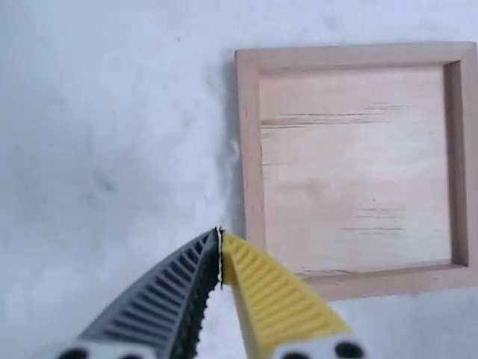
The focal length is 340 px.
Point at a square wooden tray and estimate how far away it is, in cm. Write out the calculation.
Pixel: (359, 134)
Endpoints: (356, 45), (364, 295)
Size in the image = √((364 - 356)² + (295 - 45)²) = 250 px
Real size ≈ 12.8 cm
Depth = focal length × real size / size in the image = 340 × 12.8 / 250 = 17.4 cm
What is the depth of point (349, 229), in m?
0.175
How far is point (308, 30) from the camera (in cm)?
17.3
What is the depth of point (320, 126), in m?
0.174
